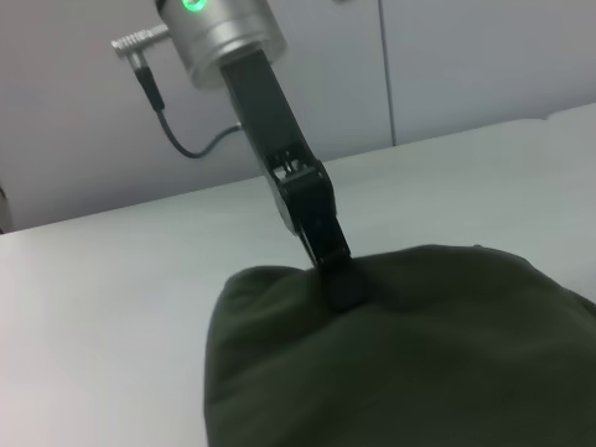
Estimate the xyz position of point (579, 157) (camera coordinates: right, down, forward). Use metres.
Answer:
(0.256, -0.060, 0.675)

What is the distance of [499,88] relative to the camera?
83.1cm

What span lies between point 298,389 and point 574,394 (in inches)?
5.27

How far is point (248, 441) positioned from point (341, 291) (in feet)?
0.409

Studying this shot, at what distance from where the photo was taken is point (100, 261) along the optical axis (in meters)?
0.628

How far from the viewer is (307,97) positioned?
79.1cm

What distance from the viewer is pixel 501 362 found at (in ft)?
1.230

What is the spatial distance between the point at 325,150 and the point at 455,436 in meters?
0.508

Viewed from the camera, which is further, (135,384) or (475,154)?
(475,154)

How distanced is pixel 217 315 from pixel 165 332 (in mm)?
37

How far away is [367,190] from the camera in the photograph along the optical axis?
2.242 feet

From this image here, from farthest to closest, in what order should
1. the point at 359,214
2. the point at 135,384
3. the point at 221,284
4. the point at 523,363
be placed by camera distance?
the point at 359,214, the point at 221,284, the point at 135,384, the point at 523,363

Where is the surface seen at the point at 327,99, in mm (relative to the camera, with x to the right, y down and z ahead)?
(32, -132, 795)

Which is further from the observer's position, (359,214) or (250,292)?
(359,214)

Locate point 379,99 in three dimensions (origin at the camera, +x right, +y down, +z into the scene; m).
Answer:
(0.088, -0.134, 0.806)

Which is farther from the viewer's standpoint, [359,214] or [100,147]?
[100,147]

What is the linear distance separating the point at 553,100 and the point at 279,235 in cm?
41.4

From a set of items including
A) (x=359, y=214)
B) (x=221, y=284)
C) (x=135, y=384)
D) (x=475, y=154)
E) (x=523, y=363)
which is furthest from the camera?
(x=475, y=154)

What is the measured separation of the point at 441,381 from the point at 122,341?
0.221 meters

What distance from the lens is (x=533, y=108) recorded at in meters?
0.847

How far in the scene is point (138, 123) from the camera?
30.32 inches

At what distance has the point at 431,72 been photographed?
0.808 metres

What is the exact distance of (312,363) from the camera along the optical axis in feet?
1.325
